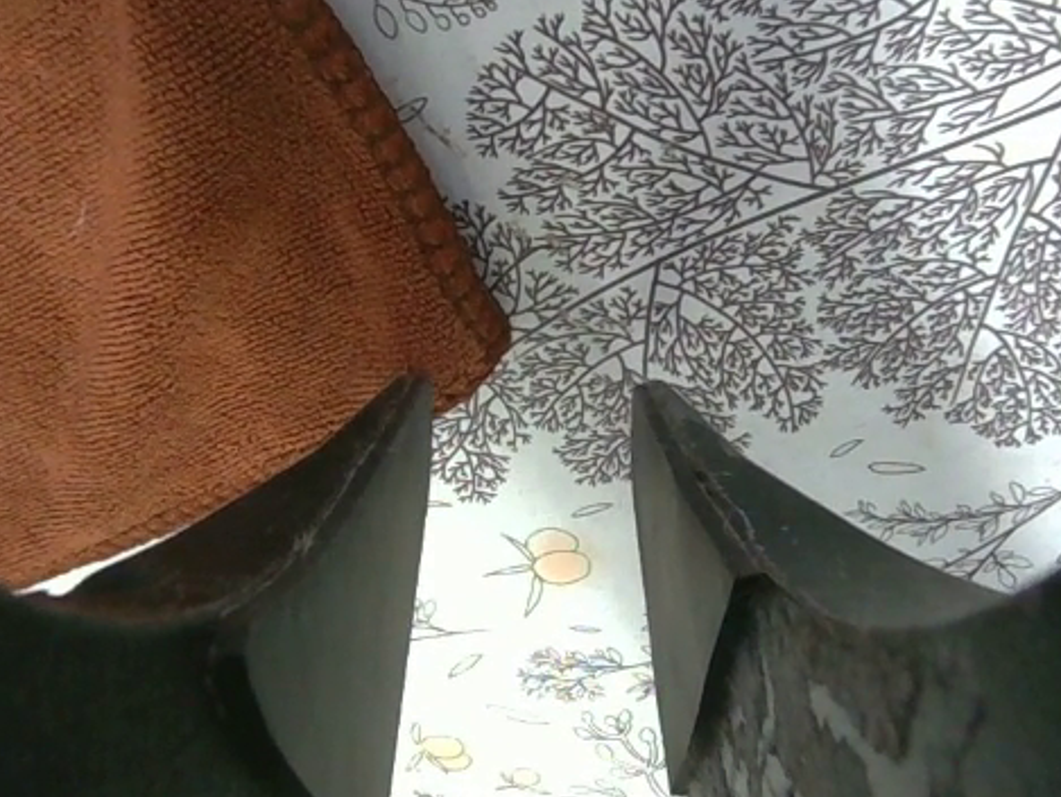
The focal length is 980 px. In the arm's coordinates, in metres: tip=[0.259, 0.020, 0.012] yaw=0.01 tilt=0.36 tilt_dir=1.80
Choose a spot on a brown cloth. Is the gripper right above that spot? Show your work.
Brown cloth: at (14, 254)
Spot straight below the gripper: (534, 353)
Offset right in the image ≈ -0.084 m
Offset up in the image ≈ 0.016 m
Image right, in the arm's axes = (cos(yaw), sin(yaw)) = (cos(0.01), sin(0.01)) = (1.000, 0.010)
Image up, in the arm's axes = (-sin(yaw), cos(yaw)) = (-0.010, 1.000)
Move = offset right * image right + offset up * image up = -0.084 * (1.000, 0.010) + 0.016 * (-0.010, 1.000) = (-0.084, 0.015) m
Target = tip + move = (0.259, 0.020) + (-0.084, 0.015) = (0.175, 0.035) m
Length of the move = sqrt((-0.084)^2 + 0.015^2) = 0.085 m
Lined up (within 0.02 m)? 0.085 >= 0.02, so no
